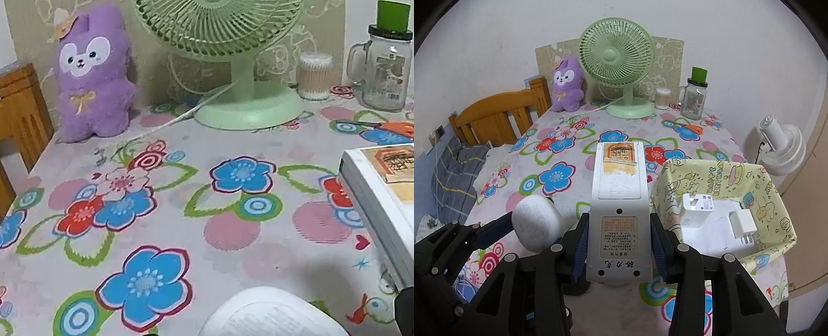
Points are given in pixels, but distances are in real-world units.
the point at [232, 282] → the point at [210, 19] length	12.0 in
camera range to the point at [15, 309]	11.7 in
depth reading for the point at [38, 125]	25.0 in
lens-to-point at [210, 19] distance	16.5 in
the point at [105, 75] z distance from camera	21.8 in
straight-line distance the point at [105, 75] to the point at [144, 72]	4.3 in
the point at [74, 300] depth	11.7 in
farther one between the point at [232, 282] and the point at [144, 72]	the point at [144, 72]
